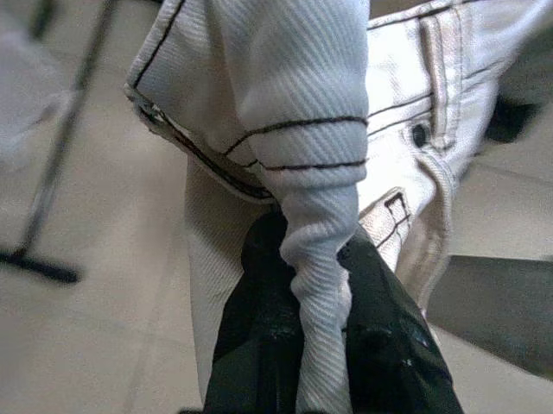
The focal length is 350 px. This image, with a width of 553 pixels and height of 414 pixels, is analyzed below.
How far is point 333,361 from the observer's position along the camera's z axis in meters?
0.06

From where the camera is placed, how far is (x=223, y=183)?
85 mm

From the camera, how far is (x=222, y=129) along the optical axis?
0.244 ft

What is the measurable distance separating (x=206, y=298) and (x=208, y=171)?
38 millimetres

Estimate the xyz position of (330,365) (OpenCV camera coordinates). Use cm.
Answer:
(0.8, 2.4, 5.5)

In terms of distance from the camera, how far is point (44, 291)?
2.581 ft

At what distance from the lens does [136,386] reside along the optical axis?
750 millimetres

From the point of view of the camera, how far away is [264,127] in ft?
0.20

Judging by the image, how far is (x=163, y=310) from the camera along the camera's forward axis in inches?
29.72

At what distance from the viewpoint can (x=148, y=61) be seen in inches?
2.60

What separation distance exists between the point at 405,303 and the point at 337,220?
19mm

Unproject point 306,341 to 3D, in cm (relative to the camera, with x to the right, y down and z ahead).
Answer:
(0.4, 2.1, 5.7)

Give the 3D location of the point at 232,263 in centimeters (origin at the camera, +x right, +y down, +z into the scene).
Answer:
(-1.3, 1.5, 9.6)

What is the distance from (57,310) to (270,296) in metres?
0.91

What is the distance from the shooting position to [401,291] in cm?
6.3

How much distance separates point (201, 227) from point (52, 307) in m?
0.87

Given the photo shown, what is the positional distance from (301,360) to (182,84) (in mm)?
55
